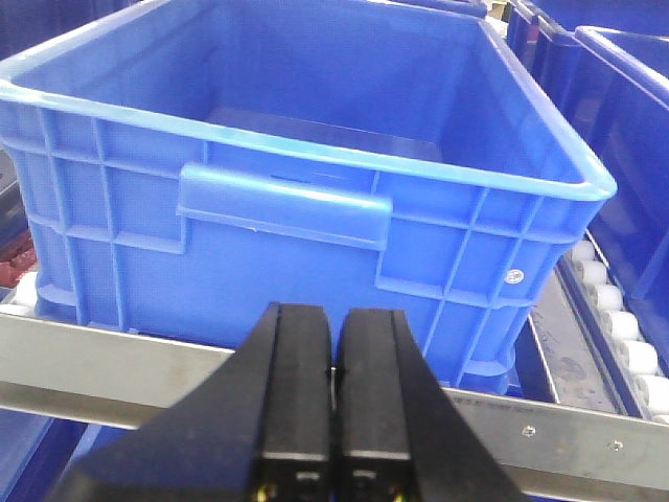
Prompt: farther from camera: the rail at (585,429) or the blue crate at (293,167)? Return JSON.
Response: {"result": "rail"}

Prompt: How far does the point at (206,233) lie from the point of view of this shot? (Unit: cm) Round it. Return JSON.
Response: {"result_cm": 29}

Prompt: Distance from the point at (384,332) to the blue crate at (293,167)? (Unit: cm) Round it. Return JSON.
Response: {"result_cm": 16}

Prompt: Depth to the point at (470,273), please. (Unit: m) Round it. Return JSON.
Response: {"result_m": 0.29}

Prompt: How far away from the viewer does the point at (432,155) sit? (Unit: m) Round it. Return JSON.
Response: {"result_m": 0.63}

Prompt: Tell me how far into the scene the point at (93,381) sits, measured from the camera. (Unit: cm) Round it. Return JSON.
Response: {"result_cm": 35}

